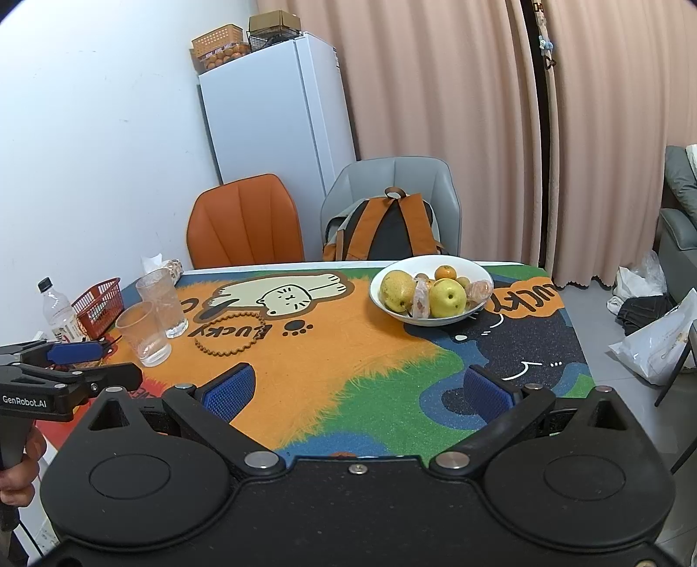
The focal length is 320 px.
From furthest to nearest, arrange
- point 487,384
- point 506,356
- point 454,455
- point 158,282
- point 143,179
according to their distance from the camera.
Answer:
point 143,179, point 158,282, point 506,356, point 487,384, point 454,455

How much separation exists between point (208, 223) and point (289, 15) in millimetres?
973

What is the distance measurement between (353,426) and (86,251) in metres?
0.945

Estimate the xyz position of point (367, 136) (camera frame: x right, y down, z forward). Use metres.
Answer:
(0.050, -0.779, 1.543)

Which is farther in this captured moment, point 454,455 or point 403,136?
point 403,136

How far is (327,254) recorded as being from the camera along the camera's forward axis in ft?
3.275

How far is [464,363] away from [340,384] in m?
0.168

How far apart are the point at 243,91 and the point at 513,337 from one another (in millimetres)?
1303

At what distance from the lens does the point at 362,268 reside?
698 millimetres

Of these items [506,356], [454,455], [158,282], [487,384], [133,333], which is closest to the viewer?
[454,455]

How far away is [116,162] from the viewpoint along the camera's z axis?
2.663ft

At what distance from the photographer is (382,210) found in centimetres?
95.7

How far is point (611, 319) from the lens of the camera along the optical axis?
1349 mm

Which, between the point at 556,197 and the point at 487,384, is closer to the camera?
the point at 487,384

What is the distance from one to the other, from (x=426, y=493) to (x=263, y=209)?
1.302 meters

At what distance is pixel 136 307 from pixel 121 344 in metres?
0.154

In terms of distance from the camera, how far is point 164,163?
1.032 meters

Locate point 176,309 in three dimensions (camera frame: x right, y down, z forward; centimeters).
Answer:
(-35.1, 4.1, 56.2)

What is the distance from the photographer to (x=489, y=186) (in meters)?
1.505

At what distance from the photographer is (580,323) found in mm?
1393

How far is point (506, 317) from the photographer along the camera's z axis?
47.5cm

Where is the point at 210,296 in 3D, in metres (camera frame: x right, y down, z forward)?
(-0.339, 0.020, 0.700)

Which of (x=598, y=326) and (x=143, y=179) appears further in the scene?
(x=598, y=326)
